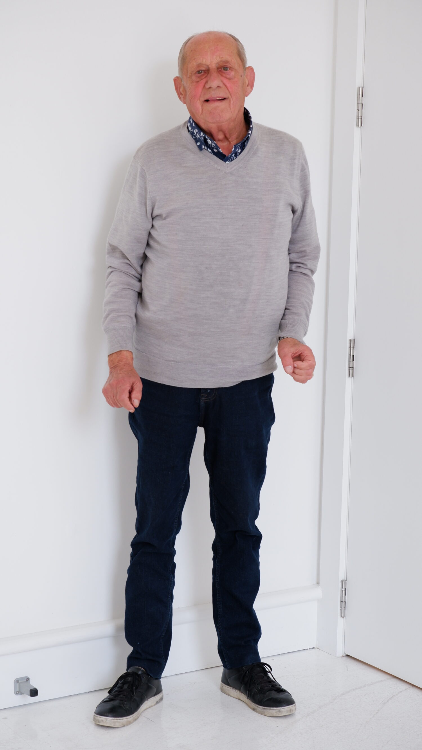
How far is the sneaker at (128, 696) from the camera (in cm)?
384.9
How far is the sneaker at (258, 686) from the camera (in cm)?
393.6
